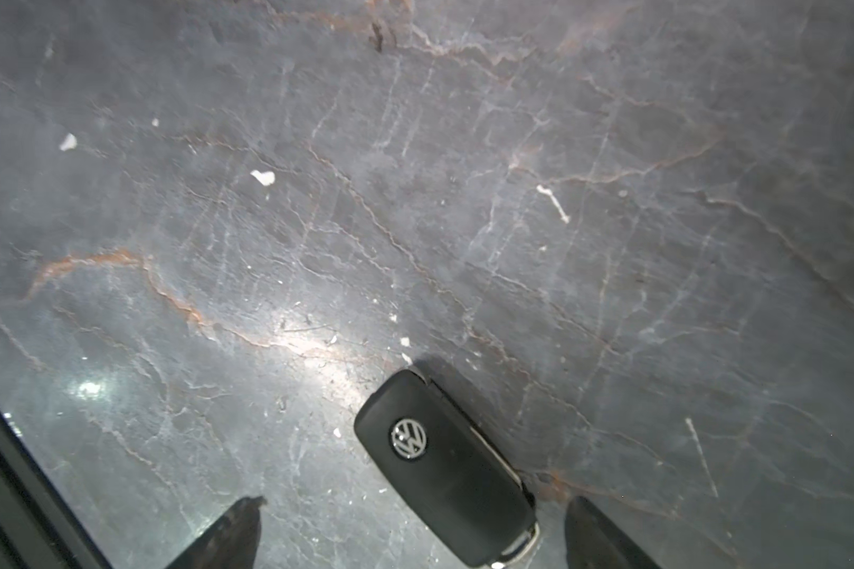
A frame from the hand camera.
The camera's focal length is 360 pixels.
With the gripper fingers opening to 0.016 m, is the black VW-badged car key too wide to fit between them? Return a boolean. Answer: true
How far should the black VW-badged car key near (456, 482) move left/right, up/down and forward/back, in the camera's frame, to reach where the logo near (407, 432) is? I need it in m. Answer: left: 0.016 m; up: 0.014 m; forward: 0.005 m
